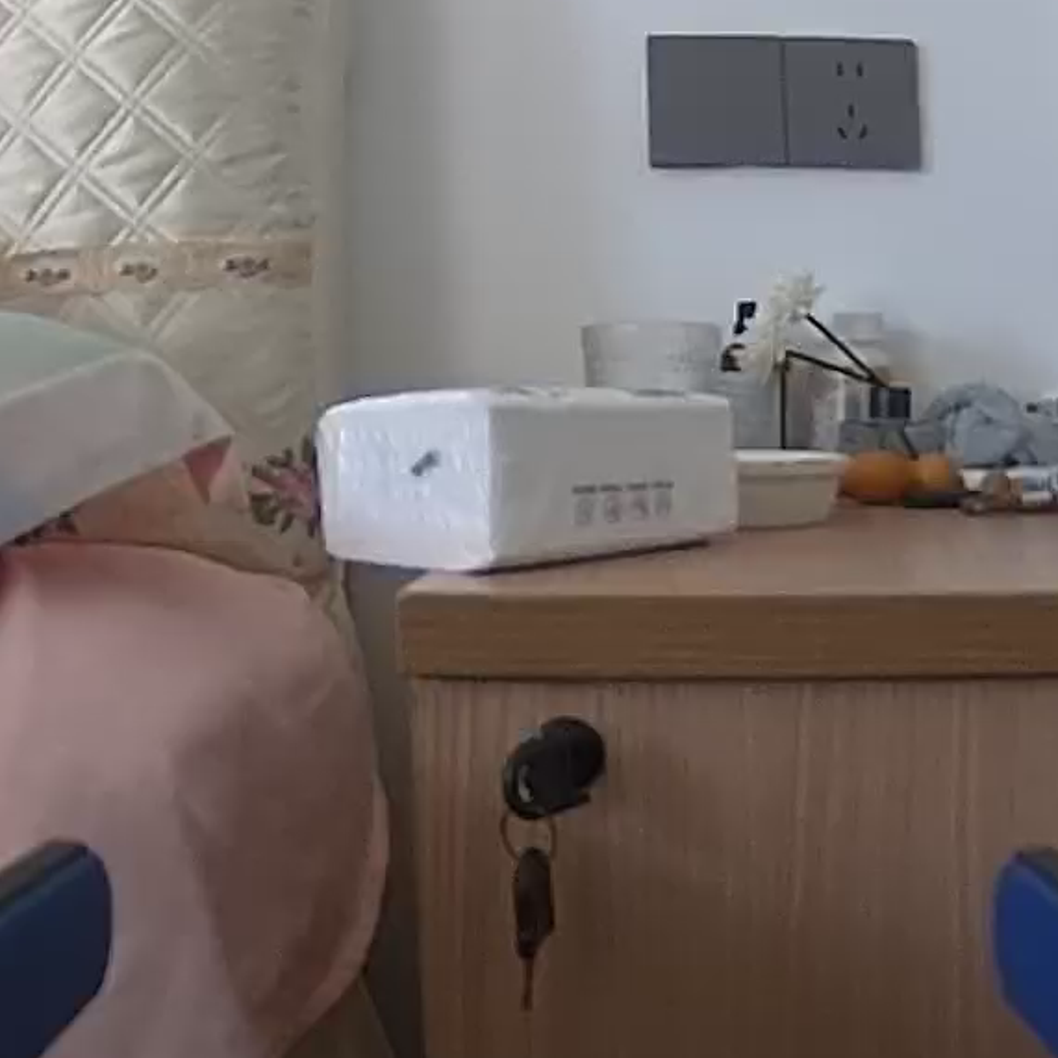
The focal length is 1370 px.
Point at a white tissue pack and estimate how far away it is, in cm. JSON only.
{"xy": [521, 471], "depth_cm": 44.2}
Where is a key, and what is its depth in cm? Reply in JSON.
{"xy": [532, 864], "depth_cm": 38.6}
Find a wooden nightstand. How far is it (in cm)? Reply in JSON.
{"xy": [768, 1032], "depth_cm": 41.4}
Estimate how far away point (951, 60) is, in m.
0.812
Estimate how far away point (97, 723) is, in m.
0.405
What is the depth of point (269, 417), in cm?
72.4
